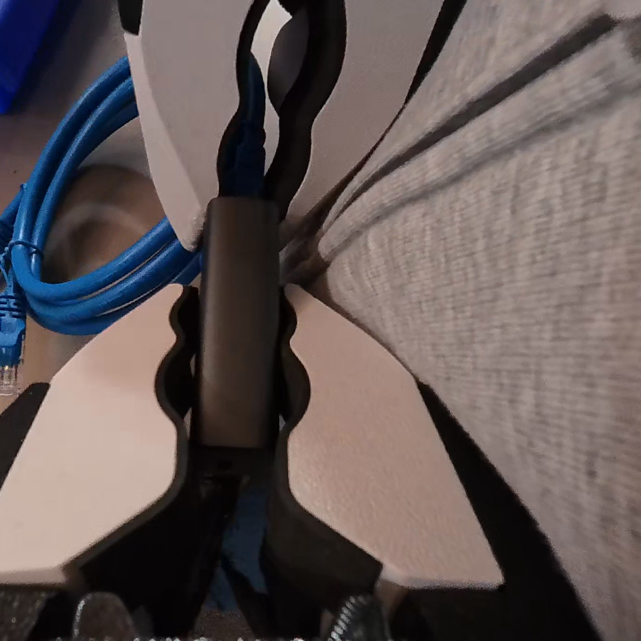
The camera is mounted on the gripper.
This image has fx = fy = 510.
### Distance, pixel 303,423 to pixel 87,394?
A. 39 millimeters
B. 27 millimeters
A

### Can you tell me which is farther away, pixel 90,37 or pixel 303,423?
A. pixel 303,423
B. pixel 90,37
B

### Distance of pixel 339,21 from the lens?
A. 59 millimeters
B. 113 millimeters
C. 216 millimeters
B

### Of pixel 214,110 and pixel 288,474, which has the smaller depth?
A. pixel 288,474
B. pixel 214,110
A

### Pixel 214,110 and pixel 279,389: distance?
A. 38 millimeters
B. 64 millimeters
B

### camera to pixel 279,389 longer than camera to pixel 87,394?
A. No
B. Yes
B

